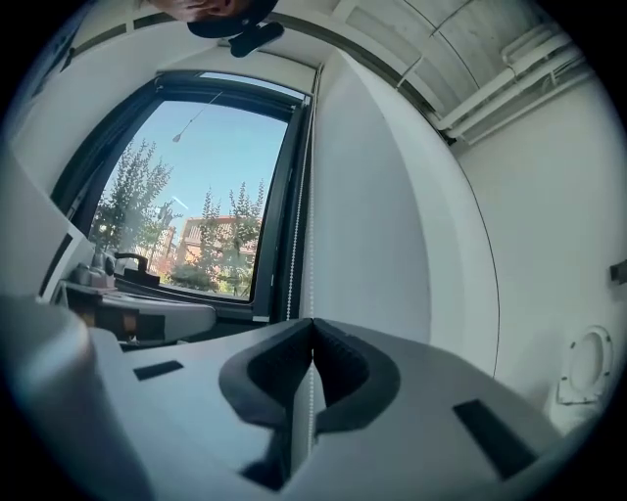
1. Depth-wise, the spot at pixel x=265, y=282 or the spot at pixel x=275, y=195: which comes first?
the spot at pixel x=265, y=282
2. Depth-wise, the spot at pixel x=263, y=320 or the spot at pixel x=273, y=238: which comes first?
the spot at pixel x=263, y=320
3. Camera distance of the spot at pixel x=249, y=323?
roughly 10.1 inches
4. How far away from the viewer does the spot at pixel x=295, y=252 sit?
roughly 11.1 inches
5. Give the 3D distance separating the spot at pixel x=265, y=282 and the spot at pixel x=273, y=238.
roughly 3.7 inches
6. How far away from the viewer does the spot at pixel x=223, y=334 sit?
roughly 9.2 inches
